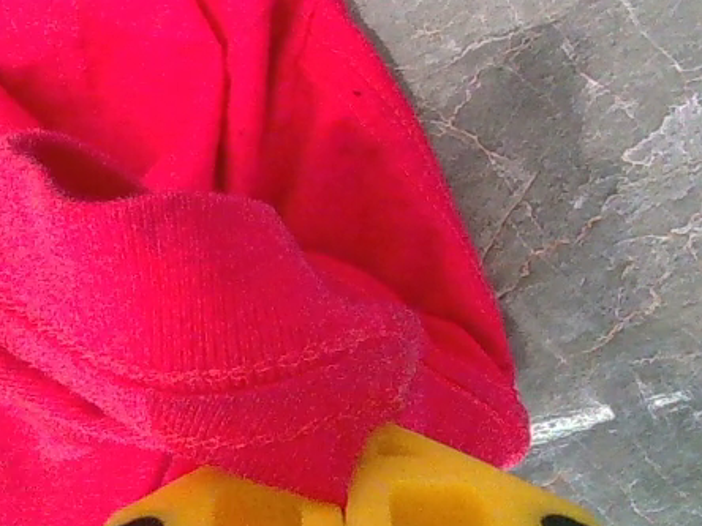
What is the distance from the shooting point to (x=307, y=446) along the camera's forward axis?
73 mm

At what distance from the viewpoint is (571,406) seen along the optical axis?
0.16 metres

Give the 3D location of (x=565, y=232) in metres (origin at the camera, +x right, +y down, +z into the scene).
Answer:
(0.052, -0.007, 0.151)

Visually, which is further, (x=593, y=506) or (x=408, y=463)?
(x=593, y=506)

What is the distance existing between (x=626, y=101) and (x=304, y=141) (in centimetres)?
7.5

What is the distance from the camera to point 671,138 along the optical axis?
13.9 cm

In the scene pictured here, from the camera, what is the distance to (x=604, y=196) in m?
0.15

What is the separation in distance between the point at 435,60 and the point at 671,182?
6.2 centimetres

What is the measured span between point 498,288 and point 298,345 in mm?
99

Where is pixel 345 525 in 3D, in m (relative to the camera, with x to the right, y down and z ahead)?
(-0.001, 0.027, 0.065)

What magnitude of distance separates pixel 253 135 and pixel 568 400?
0.10m

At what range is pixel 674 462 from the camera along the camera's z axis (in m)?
0.16

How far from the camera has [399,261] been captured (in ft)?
0.49

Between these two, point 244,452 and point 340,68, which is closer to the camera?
point 244,452

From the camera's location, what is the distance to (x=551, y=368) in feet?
0.53

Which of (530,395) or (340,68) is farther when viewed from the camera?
(530,395)

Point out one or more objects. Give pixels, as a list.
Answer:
- inside-out t-shirt (73, 158)

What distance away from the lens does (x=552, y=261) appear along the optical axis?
0.15 metres
